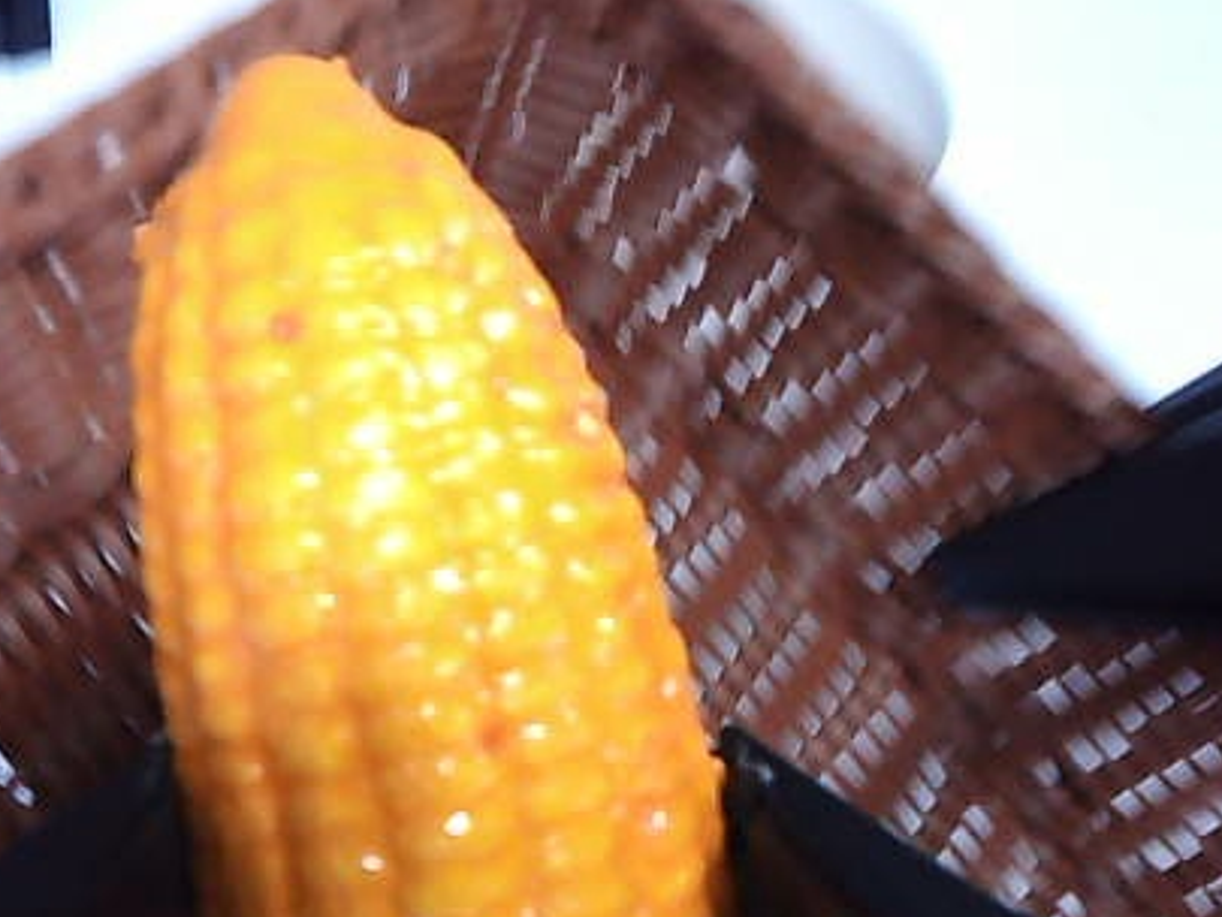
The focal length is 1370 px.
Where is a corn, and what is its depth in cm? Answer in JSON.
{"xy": [451, 776], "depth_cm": 10.8}
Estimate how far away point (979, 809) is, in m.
0.30
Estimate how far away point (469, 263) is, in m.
0.12
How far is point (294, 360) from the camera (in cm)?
11.1
